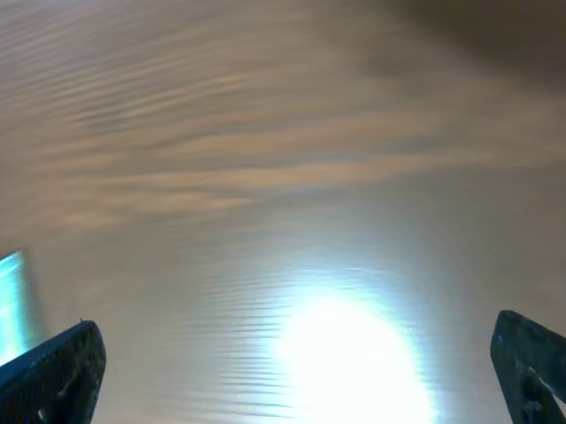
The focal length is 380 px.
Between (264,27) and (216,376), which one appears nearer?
(264,27)

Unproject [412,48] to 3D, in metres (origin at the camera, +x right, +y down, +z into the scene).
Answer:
(0.076, -0.097, 0.224)

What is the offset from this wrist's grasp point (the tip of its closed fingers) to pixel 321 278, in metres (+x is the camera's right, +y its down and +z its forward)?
(0.024, 0.011, 0.163)

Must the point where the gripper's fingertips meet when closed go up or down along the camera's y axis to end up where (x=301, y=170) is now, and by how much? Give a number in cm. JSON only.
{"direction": "up", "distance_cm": 6.2}

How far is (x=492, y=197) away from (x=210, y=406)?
0.254 m

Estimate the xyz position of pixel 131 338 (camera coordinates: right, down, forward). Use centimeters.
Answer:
(-12.5, 10.5, 31.7)

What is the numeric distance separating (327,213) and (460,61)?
119 mm

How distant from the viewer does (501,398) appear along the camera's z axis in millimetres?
230

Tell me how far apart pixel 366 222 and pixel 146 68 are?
0.635 ft

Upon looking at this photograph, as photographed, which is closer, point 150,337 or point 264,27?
point 264,27

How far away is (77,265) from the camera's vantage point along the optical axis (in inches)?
12.82

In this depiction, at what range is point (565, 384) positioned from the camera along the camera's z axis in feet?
0.224

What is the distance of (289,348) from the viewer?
27.2 cm

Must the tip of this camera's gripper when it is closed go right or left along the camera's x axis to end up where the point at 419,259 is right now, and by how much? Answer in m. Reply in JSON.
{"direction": "right", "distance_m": 0.083}

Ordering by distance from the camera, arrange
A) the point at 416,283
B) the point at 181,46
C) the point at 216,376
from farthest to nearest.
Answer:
the point at 216,376 → the point at 181,46 → the point at 416,283

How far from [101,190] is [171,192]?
65 millimetres

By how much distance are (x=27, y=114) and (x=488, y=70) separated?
1.150ft

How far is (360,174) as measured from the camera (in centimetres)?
24.2

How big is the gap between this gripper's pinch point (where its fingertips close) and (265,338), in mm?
191

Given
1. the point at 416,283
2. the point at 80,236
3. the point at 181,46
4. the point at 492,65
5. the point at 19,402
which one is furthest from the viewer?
the point at 80,236

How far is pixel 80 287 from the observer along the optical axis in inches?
12.88

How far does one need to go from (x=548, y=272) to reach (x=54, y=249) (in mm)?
368

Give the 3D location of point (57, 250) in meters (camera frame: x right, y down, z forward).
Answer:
(-0.194, 0.033, 0.331)

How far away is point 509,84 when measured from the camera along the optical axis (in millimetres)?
210

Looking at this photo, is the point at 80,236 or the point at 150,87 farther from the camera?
the point at 80,236

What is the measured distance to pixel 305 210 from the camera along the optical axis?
10.08 inches

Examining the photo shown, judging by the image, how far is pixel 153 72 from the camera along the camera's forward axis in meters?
0.280
